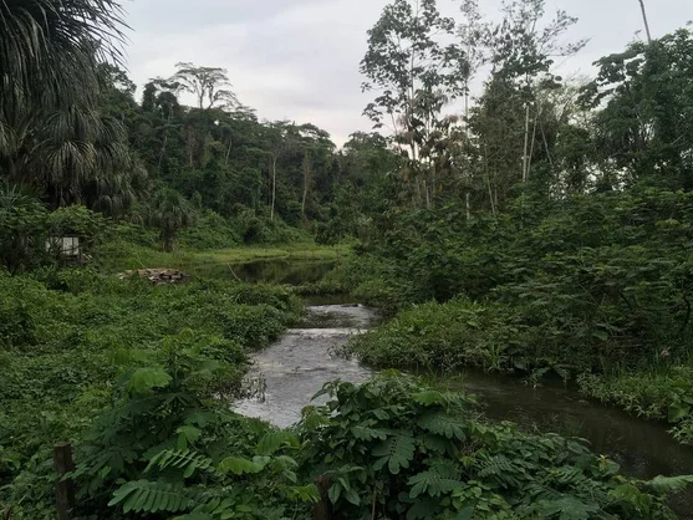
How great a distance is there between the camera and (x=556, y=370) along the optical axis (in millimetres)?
7431

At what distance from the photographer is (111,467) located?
293 centimetres

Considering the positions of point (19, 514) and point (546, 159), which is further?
point (546, 159)

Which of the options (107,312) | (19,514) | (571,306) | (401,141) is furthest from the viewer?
(401,141)

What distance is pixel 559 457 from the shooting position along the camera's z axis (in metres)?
3.32

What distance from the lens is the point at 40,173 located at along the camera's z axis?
16.5m

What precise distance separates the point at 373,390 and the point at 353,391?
0.13m

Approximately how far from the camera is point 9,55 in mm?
5981

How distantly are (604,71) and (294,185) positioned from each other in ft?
127

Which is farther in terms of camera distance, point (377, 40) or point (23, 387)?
point (377, 40)

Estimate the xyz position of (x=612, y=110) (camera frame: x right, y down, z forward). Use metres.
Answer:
(8.37, -4.72, 16.62)

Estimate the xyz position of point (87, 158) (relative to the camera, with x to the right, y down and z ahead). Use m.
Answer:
(-8.25, -3.24, 17.07)

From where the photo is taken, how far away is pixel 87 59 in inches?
268

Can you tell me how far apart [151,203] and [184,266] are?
17.3 ft

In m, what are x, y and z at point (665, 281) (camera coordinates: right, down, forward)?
(4.15, 0.28, 6.89)

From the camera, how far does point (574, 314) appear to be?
7.78m

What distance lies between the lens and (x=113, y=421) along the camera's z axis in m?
3.08

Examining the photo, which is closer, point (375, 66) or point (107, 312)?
point (107, 312)

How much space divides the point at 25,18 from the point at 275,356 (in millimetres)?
5843

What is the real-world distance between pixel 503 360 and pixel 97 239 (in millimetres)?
11447

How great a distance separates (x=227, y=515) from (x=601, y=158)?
60.2 ft

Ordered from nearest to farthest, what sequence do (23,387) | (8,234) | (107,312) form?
(23,387), (107,312), (8,234)

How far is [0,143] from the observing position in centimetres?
1222
